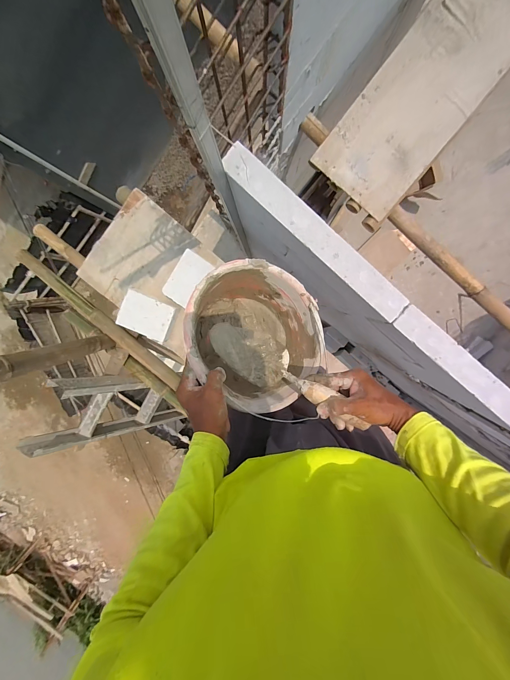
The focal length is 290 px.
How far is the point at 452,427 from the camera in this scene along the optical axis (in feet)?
6.796

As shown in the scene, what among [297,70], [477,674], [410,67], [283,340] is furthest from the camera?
[410,67]

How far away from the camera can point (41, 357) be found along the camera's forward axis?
0.847 metres

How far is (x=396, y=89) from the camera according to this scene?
1157mm

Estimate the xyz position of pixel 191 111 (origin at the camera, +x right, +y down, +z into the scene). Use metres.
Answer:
(-0.098, -0.352, 0.445)

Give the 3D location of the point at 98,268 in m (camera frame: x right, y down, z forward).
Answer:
(-0.645, -0.295, 1.187)

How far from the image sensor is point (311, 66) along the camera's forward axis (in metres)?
0.922

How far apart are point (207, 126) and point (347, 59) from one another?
3.597 ft

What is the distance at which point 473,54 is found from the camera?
1138 millimetres

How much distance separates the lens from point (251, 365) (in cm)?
45.2

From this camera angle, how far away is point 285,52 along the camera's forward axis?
27.80 inches

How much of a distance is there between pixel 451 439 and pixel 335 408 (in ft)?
0.473

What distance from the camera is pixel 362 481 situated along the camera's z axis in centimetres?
28.9

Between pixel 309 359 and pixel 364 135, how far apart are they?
1.127 meters

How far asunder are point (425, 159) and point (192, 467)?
1420mm

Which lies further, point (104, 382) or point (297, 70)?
point (104, 382)

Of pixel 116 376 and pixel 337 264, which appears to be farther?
pixel 116 376

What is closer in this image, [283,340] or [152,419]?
[283,340]

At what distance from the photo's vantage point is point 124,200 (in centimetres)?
116.2

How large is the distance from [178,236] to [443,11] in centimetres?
134.7

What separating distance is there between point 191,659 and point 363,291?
28.99 inches

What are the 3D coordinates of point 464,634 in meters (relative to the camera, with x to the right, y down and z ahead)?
(0.106, 0.149, 0.146)

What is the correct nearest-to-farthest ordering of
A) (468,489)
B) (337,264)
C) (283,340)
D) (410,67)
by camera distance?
1. (468,489)
2. (283,340)
3. (337,264)
4. (410,67)
